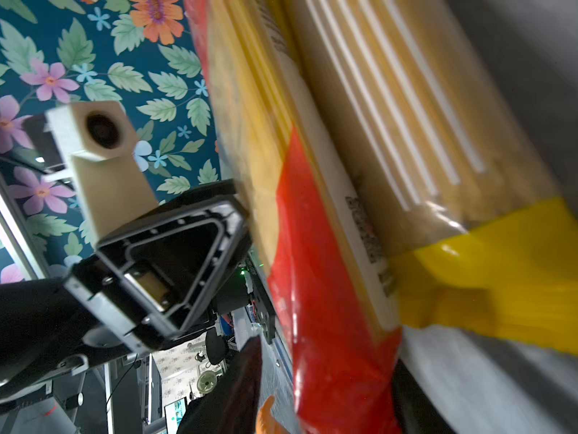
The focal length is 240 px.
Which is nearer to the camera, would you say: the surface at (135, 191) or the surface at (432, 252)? The surface at (432, 252)
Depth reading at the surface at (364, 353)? 6.7 cm
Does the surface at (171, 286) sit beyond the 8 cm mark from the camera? Yes
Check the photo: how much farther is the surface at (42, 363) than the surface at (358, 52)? 11.1 cm
